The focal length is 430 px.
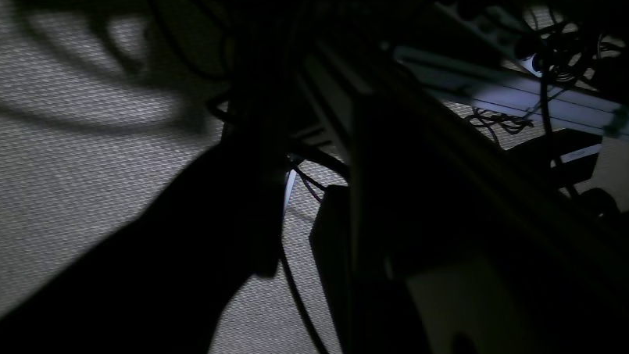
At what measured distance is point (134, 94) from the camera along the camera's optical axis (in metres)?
0.461

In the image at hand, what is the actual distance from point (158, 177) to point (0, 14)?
22.2 cm

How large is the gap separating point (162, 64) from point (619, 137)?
1.675 ft

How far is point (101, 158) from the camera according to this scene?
1.620ft

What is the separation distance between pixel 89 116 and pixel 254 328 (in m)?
0.353

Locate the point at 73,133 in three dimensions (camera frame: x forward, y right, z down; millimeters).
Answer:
(476, -266, -49)

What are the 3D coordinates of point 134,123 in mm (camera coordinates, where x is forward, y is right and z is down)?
(477, -200, -61)

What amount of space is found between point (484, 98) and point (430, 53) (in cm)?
7.7

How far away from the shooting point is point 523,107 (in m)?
0.433

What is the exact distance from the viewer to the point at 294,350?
2.113ft

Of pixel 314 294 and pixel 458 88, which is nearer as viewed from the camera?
pixel 458 88

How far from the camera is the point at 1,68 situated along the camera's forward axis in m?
0.437

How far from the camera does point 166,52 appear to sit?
1.452 feet

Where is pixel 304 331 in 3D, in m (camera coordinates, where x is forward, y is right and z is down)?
(0.629, -0.014, 0.224)

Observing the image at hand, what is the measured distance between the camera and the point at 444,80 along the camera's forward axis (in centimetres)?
41.1

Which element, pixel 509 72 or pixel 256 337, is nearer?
pixel 509 72

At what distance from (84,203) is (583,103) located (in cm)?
58.0

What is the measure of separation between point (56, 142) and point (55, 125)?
21mm

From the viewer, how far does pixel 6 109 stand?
458 mm

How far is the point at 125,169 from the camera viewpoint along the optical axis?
50.4 cm
